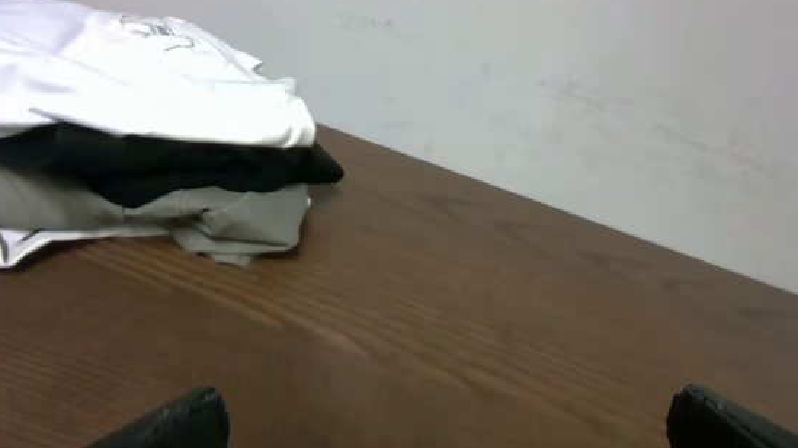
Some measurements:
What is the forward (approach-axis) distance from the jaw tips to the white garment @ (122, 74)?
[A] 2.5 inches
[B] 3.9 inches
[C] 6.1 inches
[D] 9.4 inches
D

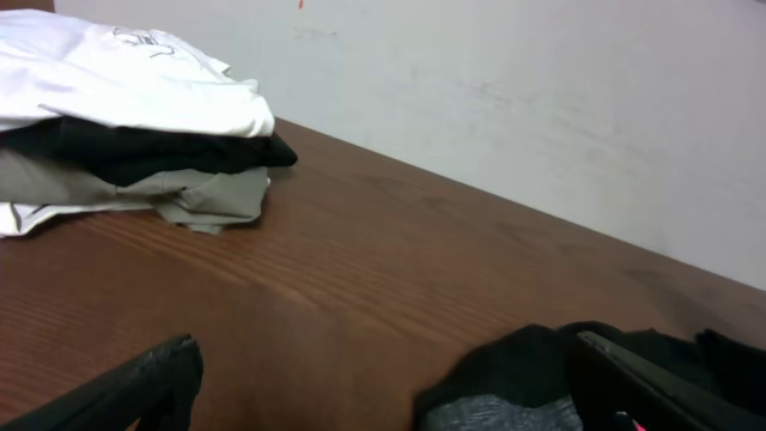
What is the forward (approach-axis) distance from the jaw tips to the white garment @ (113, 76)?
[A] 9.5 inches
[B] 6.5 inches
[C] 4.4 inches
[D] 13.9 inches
A

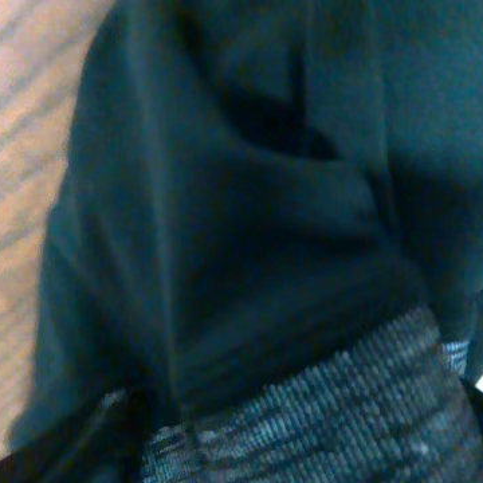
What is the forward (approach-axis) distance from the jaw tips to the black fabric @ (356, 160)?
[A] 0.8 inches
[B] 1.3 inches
A

